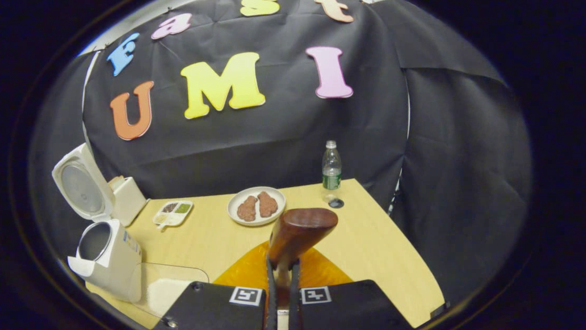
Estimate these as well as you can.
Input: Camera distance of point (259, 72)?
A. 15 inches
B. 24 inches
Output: B
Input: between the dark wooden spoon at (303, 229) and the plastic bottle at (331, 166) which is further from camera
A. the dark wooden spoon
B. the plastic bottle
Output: B
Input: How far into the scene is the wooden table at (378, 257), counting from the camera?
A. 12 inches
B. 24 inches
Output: A
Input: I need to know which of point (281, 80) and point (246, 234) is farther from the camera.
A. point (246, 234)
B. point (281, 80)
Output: B
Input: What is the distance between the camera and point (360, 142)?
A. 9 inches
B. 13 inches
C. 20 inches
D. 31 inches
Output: D
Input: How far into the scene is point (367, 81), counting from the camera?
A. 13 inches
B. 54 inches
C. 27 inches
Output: C
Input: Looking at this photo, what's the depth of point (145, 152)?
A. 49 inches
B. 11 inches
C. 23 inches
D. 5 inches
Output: C
